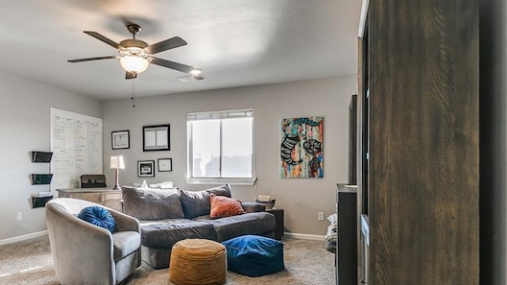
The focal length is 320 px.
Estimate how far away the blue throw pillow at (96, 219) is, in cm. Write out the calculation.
Edges: (79, 212), (116, 228)
Physical span ≈ 39.7 cm
Span in the image = √((116 - 79)² + (228 - 212)²) = 40 px
Distance = focal length · physical span / span in the image = 320 · 39.7 / 40 = 317.6 cm
